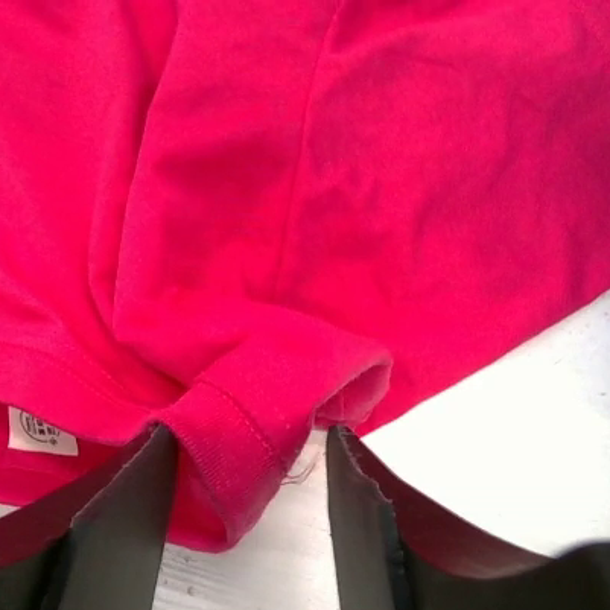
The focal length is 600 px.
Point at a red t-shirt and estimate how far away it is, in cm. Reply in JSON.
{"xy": [242, 224], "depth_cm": 20.5}
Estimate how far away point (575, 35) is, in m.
0.22
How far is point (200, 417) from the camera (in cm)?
14.7
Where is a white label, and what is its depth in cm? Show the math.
Location: (29, 434)
Edges: (9, 427), (75, 440)
Span in pixels = √((75 - 9)² + (440 - 427)²) = 67 px
Real span ≈ 2.3 cm
Distance from the camera = focal length · real span / span in pixels = 600 · 2.3 / 67 = 20.6 cm
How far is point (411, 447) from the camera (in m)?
0.23
